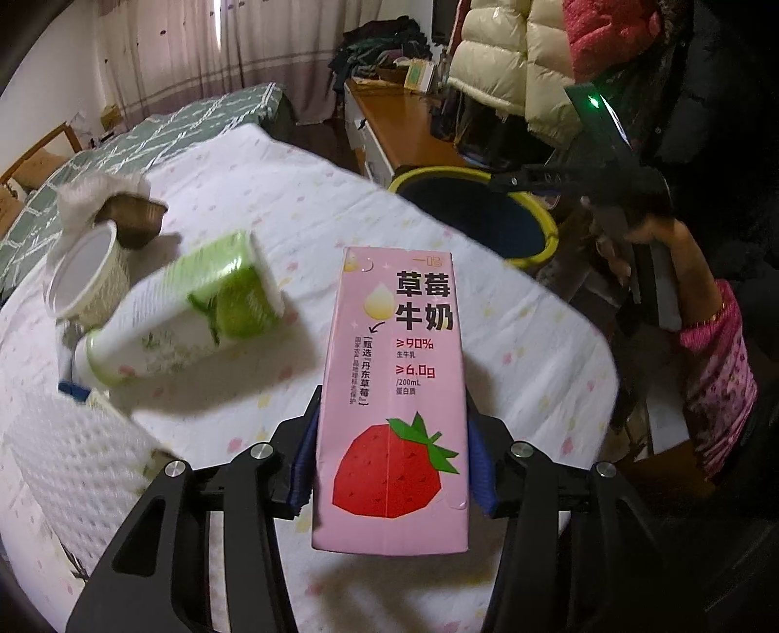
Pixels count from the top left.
* **the pink strawberry milk carton seen at <394, 380> width estimate:** 4.8 centimetres
* **farther of the bin seen at <535, 214> and the white tablecloth seen at <292, 195>:** the bin
